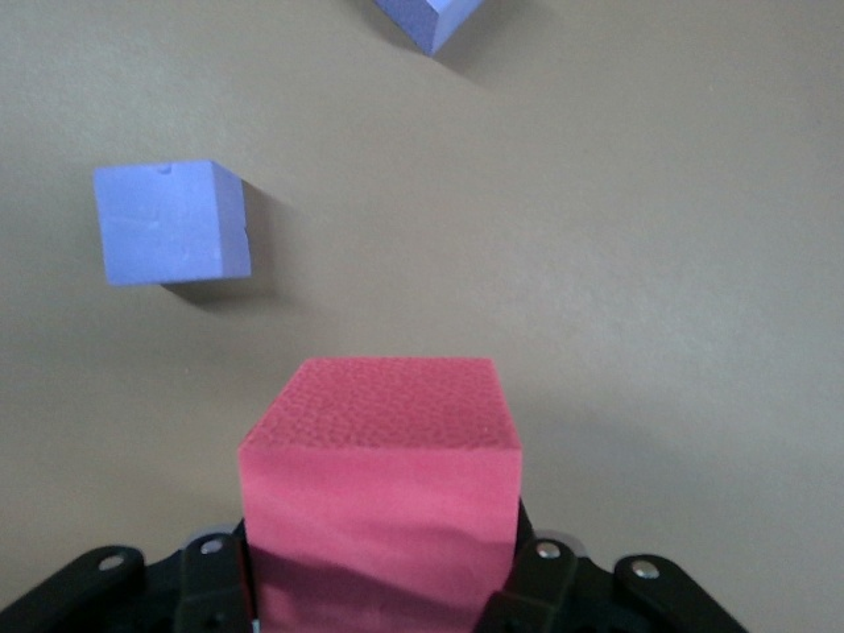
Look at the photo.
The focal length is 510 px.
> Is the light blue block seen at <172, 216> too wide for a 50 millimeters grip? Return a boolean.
True
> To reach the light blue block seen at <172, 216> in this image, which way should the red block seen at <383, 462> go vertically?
Up.
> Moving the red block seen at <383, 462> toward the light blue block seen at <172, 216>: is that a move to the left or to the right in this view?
Left.
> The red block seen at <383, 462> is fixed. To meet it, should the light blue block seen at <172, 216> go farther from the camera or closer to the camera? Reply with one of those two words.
Closer.
